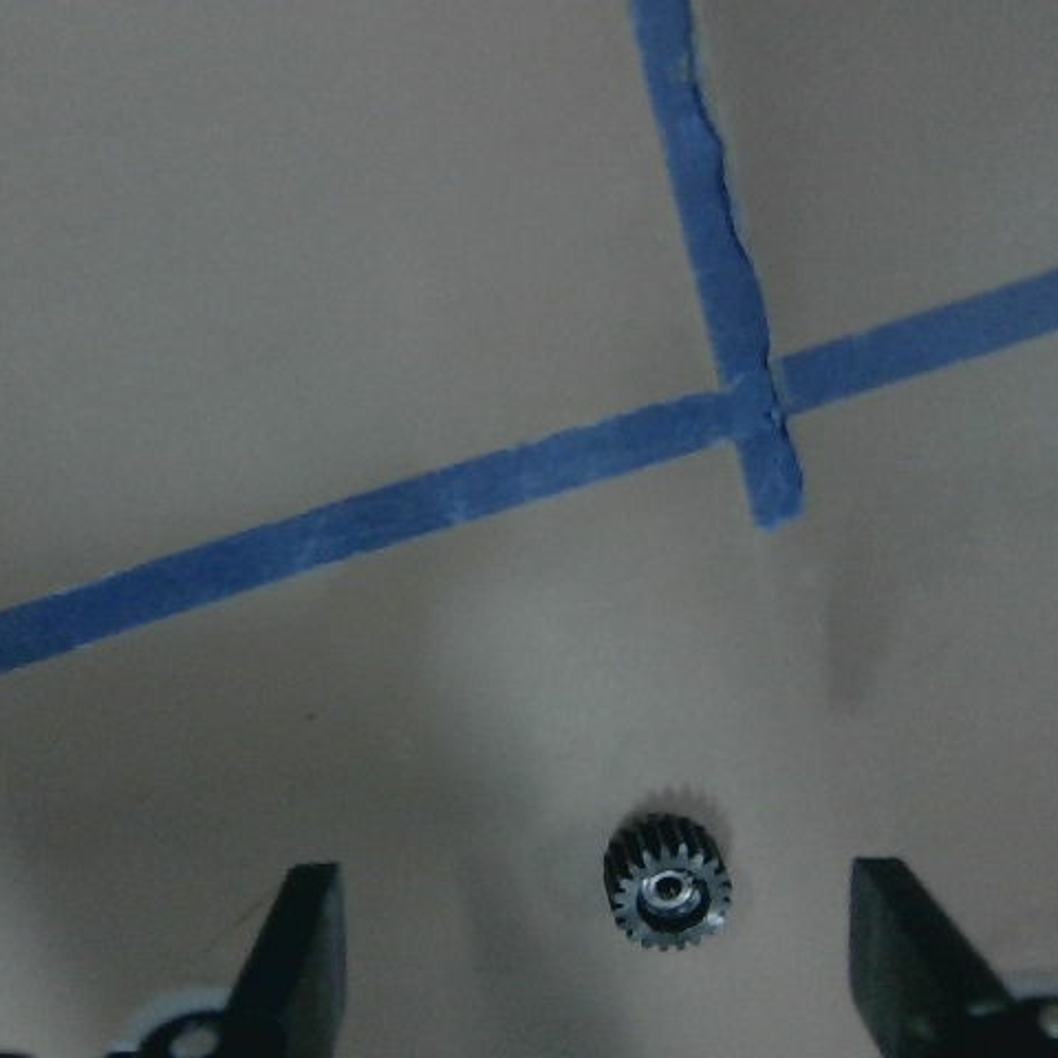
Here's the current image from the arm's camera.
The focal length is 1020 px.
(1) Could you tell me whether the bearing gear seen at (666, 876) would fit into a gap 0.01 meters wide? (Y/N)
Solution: N
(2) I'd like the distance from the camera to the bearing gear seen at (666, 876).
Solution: Approx. 18.5 centimeters
